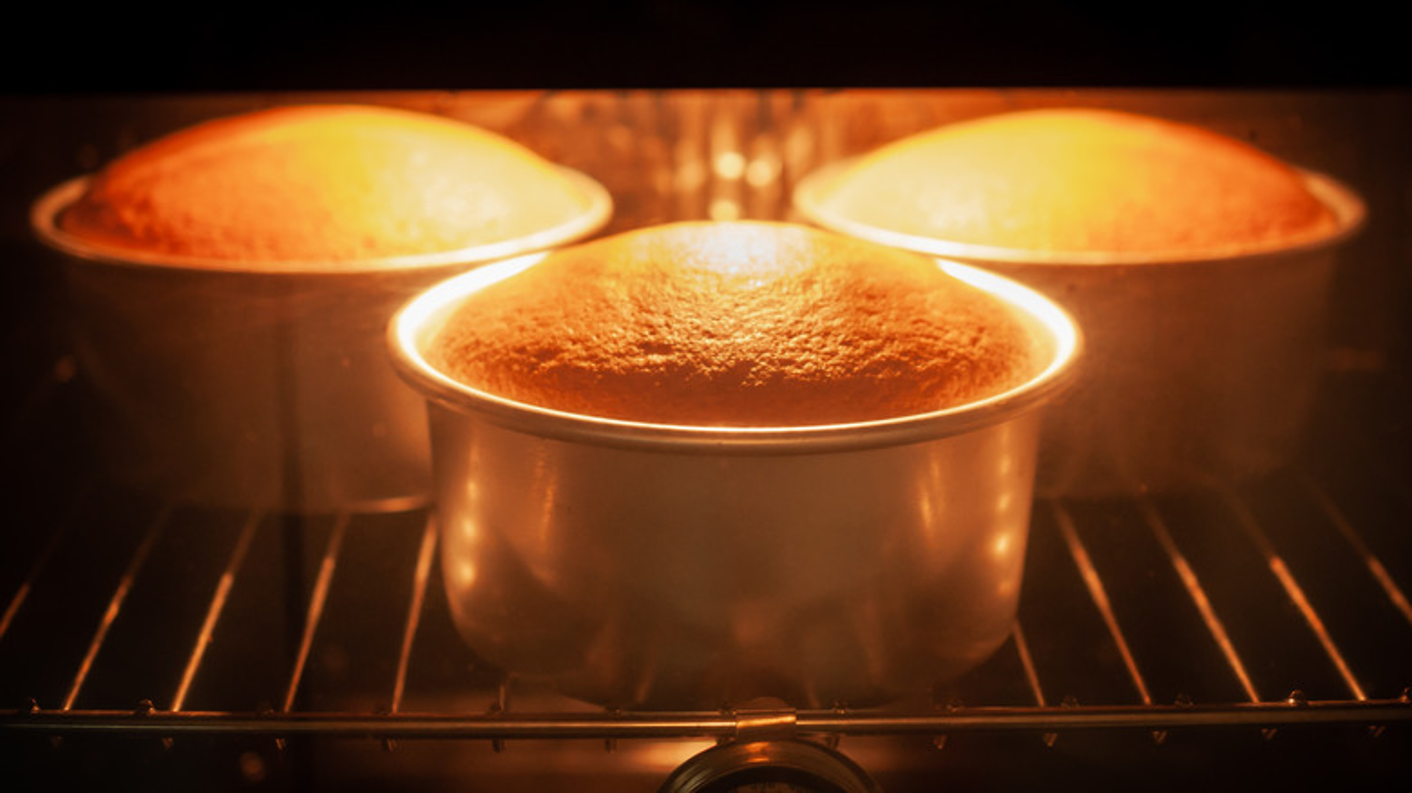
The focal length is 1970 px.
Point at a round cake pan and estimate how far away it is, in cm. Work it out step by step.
Pixel: (732, 535)
Opposite edges: (444, 529), (1025, 540)
Size in the image = √((1025 − 444)² + (540 − 529)²) = 581 px
Physical size ≈ 14.3 cm
Depth = focal length × physical size / size in the image = 1970 × 14.3 / 581 = 48.5 cm
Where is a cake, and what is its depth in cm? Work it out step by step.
Pixel: (737, 330)
Opposite edges: (444, 330), (1041, 352)
Size in the image = √((1041 − 444)² + (352 − 330)²) = 597 px
Physical size ≈ 15.7 cm
Depth = focal length × physical size / size in the image = 1970 × 15.7 / 597 = 51.8 cm
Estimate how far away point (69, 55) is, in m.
0.439
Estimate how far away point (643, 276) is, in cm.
53.2
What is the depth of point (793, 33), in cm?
44.9
